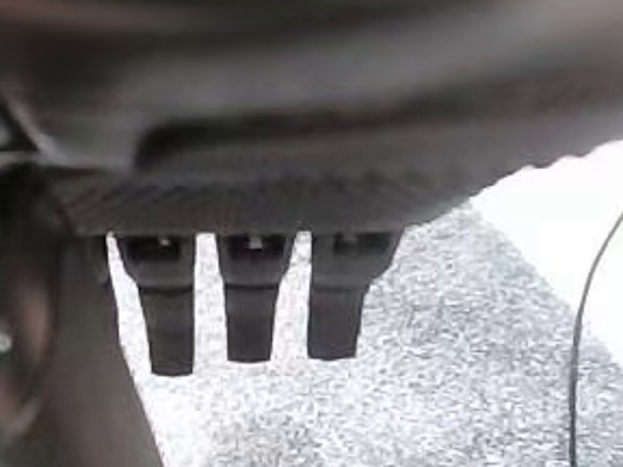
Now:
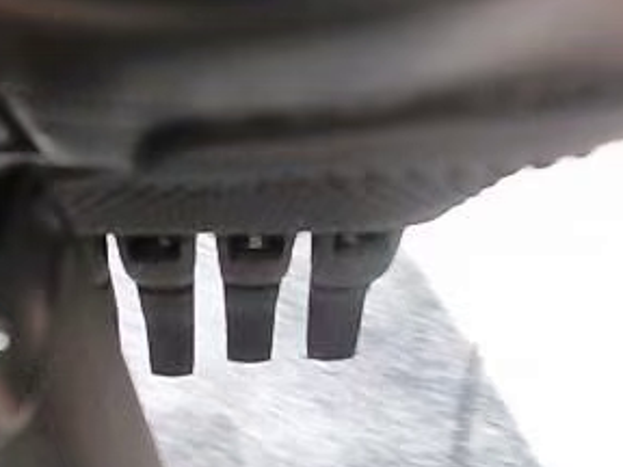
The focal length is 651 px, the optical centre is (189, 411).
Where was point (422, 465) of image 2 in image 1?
[534, 440]
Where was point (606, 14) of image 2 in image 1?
on the gripper
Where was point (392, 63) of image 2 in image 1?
on the gripper
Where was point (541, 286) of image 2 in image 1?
out of view
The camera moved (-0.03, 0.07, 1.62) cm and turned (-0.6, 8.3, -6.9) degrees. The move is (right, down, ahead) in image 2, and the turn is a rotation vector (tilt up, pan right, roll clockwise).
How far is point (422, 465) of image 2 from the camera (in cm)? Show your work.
Match in image 1: (534, 440)
Lens distortion: small
With the camera's turn undone = (534, 440) rotated by (0.6, -8.3, 6.9) degrees = (416, 465)
Parallax in x = 416 - 422 = -6 px, too small to triangulate
Depth ≈ 60.5 cm
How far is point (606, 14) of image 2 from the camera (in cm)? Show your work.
Match in image 1: it moves with the camera, so can't triangulate
Depth ≈ 4.7 cm
